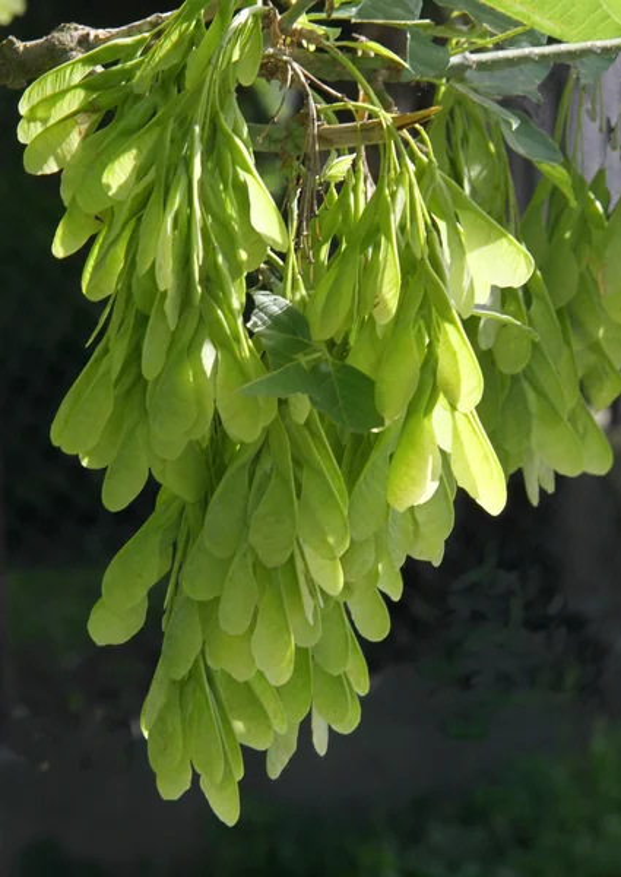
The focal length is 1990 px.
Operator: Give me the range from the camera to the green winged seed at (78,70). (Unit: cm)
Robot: About 54.0 cm.
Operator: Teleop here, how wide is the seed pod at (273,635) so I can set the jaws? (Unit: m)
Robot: About 0.009 m.
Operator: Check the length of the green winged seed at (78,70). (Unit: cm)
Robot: About 3.9 cm.
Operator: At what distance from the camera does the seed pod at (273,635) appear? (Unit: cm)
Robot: About 49.4 cm.
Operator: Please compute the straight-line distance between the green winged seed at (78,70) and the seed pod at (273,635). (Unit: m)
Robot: About 0.165 m.
